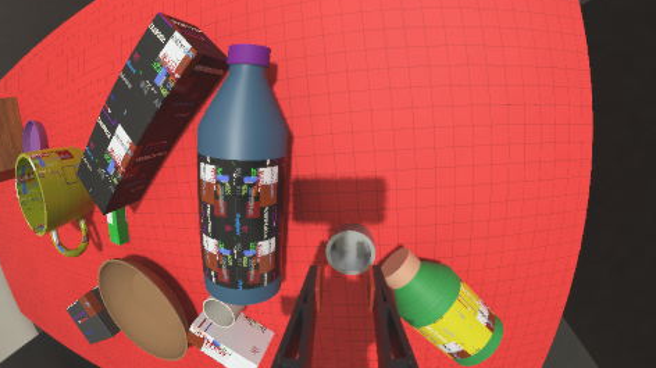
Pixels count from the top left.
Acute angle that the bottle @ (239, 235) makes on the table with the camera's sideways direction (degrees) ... 85
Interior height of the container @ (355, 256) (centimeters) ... 1.8
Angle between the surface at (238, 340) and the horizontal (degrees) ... 90
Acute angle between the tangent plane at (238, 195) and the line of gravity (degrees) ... 67
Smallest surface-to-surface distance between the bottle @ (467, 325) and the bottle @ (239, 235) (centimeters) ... 7.5
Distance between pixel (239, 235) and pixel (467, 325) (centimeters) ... 17.6
